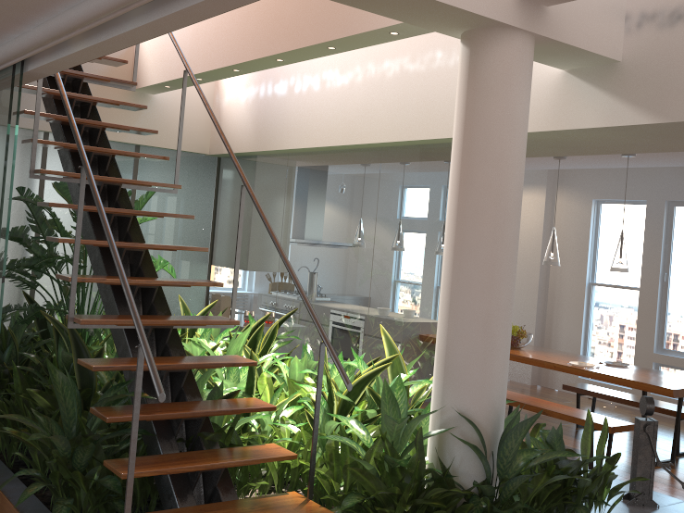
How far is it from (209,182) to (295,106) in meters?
1.58

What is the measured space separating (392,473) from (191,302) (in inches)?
169

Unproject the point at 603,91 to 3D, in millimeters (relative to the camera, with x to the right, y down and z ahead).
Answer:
(1273, -803, 3916)

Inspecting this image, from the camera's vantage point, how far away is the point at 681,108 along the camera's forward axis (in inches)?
141

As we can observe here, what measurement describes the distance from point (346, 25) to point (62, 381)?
2.30 meters

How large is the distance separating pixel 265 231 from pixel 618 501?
368 cm

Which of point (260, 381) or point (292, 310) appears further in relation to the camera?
point (292, 310)

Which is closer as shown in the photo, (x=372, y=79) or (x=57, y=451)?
(x=57, y=451)

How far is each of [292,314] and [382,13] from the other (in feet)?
10.9

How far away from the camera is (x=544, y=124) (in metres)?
4.21

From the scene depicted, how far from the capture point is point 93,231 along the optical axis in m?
4.26

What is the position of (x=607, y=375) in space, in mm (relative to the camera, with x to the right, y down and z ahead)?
(2146, 961, 6581)

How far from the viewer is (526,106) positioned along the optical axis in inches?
138

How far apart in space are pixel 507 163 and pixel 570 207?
22.3 ft

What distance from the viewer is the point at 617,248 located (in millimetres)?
6704

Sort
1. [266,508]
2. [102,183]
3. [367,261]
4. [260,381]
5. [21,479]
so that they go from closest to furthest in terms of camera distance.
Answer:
[266,508], [21,479], [102,183], [260,381], [367,261]

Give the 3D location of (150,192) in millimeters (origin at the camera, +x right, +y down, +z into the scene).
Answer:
(-1342, -453, 5807)

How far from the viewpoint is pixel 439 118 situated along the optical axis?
4874 mm

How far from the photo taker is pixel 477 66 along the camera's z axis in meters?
3.48

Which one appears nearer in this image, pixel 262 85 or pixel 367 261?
pixel 367 261

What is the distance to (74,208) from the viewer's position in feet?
13.6

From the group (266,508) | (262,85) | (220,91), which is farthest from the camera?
(220,91)

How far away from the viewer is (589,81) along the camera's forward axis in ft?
13.1
